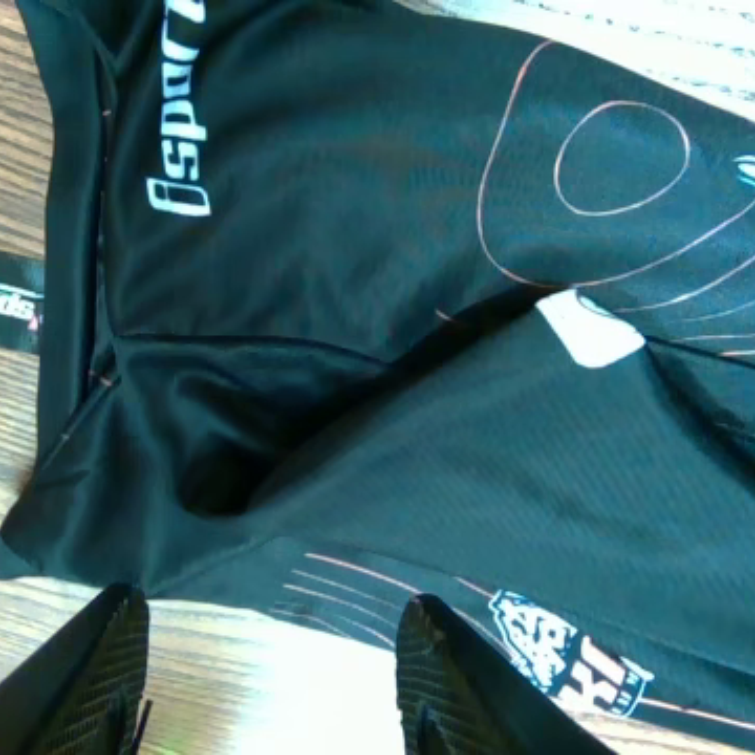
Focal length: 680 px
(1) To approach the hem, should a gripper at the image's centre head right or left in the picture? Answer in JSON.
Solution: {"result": "left"}
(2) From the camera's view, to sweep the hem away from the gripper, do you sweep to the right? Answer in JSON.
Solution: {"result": "no"}
